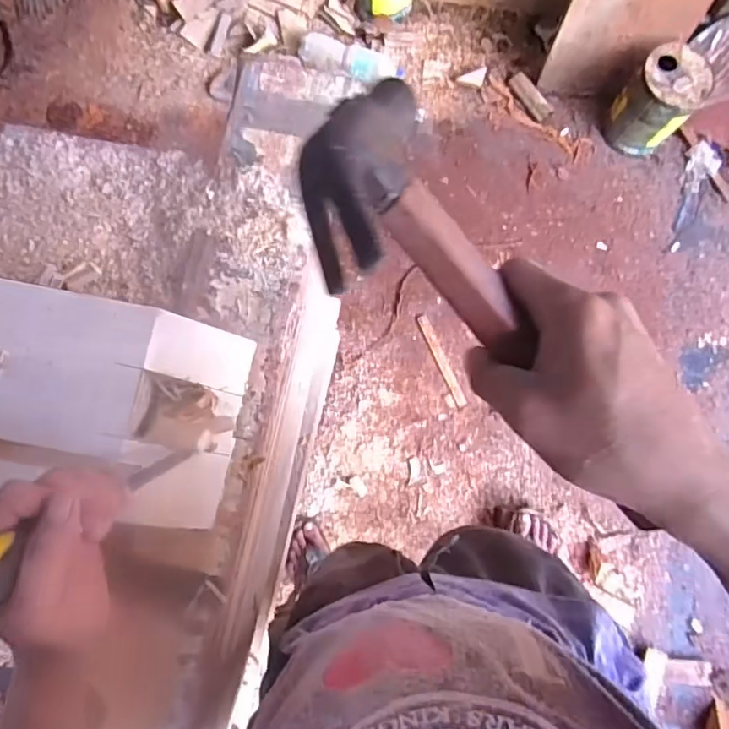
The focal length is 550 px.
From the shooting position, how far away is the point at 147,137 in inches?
58.68

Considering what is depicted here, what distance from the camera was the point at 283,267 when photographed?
533 millimetres

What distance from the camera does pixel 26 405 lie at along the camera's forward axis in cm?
43.3

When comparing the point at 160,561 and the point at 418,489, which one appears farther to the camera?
the point at 418,489

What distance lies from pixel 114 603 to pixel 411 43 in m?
1.590

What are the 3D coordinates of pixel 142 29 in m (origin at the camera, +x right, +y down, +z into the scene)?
(-0.641, -0.963, 1.547)

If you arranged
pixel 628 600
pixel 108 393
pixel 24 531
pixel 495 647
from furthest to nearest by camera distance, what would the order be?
pixel 628 600
pixel 108 393
pixel 495 647
pixel 24 531

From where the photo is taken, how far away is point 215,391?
1.586ft

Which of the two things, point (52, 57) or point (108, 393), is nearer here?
point (108, 393)

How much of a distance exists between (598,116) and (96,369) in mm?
1566

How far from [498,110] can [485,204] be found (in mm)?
289

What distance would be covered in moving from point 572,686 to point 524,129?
1485 mm

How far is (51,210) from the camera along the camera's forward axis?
1.849 feet

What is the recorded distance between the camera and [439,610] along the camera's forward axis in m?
0.403

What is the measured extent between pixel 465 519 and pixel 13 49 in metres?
1.790

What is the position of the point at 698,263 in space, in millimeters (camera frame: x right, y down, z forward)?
(882, -267, 1466)

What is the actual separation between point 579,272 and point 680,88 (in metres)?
0.478

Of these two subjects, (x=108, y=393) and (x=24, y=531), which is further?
(x=108, y=393)

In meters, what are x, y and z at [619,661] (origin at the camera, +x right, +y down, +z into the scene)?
(0.219, 0.256, 0.477)

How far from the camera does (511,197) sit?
1.463 metres

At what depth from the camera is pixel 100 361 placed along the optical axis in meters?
0.437

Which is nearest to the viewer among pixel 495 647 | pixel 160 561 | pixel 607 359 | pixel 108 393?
pixel 607 359

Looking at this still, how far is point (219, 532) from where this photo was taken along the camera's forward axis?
490 millimetres
